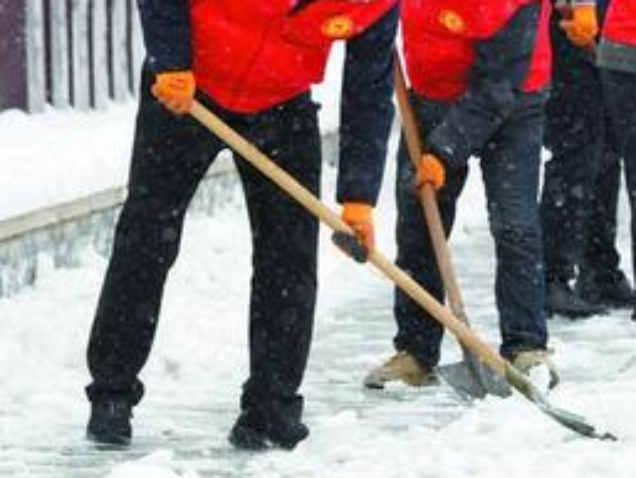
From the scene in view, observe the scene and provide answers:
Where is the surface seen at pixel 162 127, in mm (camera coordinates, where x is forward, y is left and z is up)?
(13104, 416, 297)

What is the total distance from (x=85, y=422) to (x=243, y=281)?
461 cm

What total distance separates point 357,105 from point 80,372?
2.44m

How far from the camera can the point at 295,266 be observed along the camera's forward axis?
43.4ft

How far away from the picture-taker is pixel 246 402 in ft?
43.1

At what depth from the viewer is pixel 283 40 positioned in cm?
1262

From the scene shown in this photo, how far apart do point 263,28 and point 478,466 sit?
1.38m

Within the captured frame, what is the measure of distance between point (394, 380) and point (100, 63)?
833cm

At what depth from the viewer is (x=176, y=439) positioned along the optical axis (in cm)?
1350

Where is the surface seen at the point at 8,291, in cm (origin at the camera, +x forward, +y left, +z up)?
(1632, 103, -17)

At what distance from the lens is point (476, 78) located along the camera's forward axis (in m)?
14.7

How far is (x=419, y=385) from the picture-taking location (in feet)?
49.4

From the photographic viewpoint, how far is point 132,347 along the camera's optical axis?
43.5 ft

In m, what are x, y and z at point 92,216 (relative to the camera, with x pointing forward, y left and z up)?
(17.94, 0.82, 0.08)

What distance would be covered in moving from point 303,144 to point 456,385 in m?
1.54

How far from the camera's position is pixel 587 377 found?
15028mm

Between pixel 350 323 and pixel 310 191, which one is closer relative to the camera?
pixel 310 191

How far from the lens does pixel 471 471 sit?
467 inches

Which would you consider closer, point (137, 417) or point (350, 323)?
point (137, 417)

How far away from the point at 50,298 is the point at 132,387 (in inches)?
127
